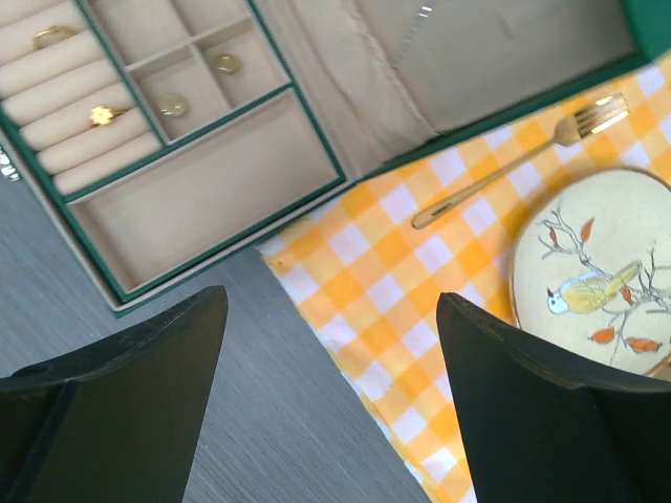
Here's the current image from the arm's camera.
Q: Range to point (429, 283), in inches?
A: 13.4 inches
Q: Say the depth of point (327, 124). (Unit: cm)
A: 25.5 centimeters
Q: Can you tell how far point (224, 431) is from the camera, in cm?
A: 31.9 centimeters
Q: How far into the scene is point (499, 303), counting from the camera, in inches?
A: 14.0 inches
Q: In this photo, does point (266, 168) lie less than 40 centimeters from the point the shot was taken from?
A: yep
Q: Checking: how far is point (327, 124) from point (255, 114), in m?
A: 0.047 meters
